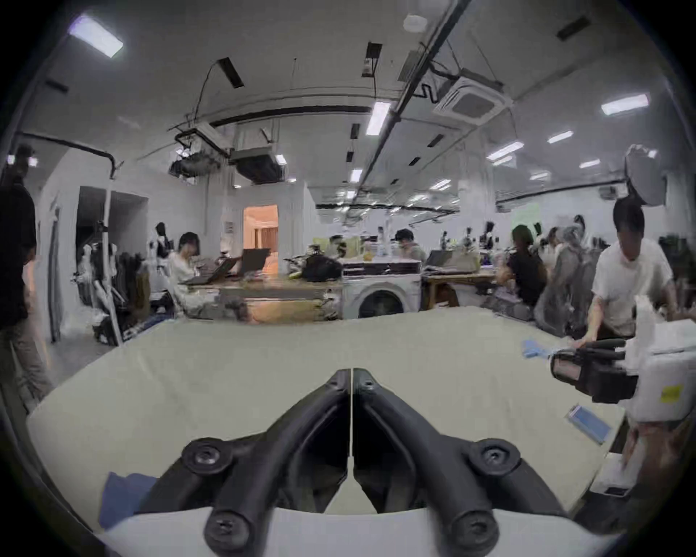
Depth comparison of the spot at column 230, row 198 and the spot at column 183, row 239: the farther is the spot at column 230, row 198.
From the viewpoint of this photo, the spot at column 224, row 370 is 0.54 m away.
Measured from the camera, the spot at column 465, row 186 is 5.73 m away.
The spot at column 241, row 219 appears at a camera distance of 5.73 m.
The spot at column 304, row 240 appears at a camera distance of 6.41 m.
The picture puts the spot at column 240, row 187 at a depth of 5.58 m.
